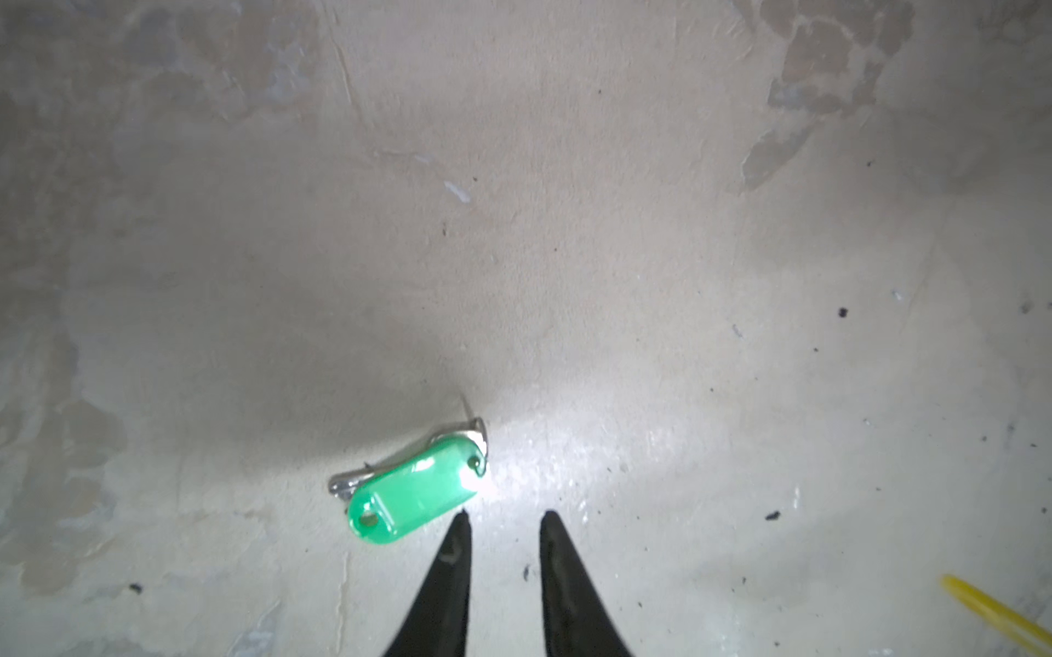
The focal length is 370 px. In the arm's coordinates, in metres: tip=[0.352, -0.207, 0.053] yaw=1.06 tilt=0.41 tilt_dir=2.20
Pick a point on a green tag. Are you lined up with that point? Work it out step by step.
Green tag: at (415, 491)
Going straight down, the gripper lands at: (483, 463)
Error right in the image ≈ -0.023 m
Error up in the image ≈ -0.007 m
Image right, in the arm's axes = (cos(yaw), sin(yaw)) = (cos(1.06), sin(1.06)) = (0.489, 0.872)
Image up, in the arm's axes = (-sin(yaw), cos(yaw)) = (-0.872, 0.489)
Move = error right × image right + error up × image up = -0.023 × (0.489, 0.872) + (-0.007) × (-0.872, 0.489) = (-0.005, -0.023) m
Goal = tip + move = (0.352, -0.207) + (-0.005, -0.023) = (0.347, -0.230) m
Distance to move = √((-0.005)² + (-0.023)²) = 0.024 m
Lined up (within 0.02 m)? 0.024 ≥ 0.02, so no
